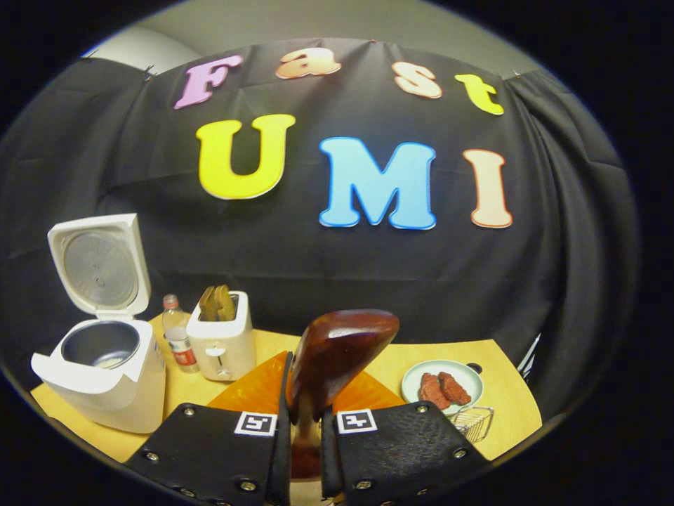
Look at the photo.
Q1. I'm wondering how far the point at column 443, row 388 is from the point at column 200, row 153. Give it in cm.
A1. approx 97.7cm

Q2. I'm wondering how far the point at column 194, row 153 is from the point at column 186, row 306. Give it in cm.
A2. approx 61.0cm

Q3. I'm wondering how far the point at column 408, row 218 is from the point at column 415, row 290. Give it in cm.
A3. approx 23.9cm

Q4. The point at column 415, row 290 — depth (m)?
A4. 0.649m.

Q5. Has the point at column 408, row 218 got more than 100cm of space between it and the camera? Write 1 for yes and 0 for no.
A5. 0

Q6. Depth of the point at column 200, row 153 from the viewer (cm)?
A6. Somewhere near 56.8cm.

